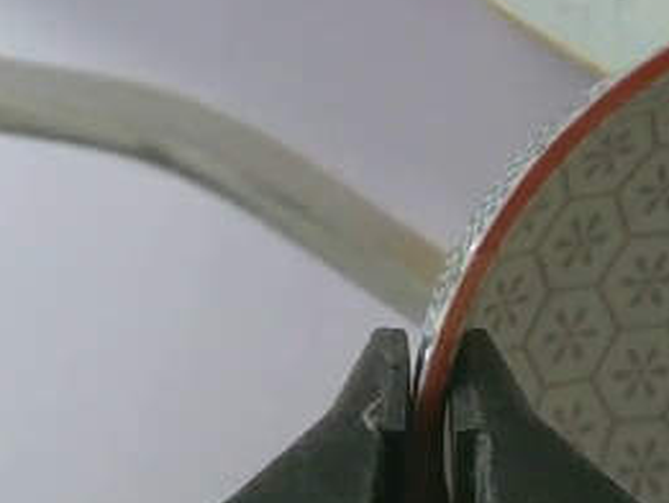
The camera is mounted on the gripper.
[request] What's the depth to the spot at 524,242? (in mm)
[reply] 146 mm.
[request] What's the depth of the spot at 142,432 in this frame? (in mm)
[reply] 904 mm.
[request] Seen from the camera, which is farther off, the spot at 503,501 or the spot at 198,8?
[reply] The spot at 198,8.
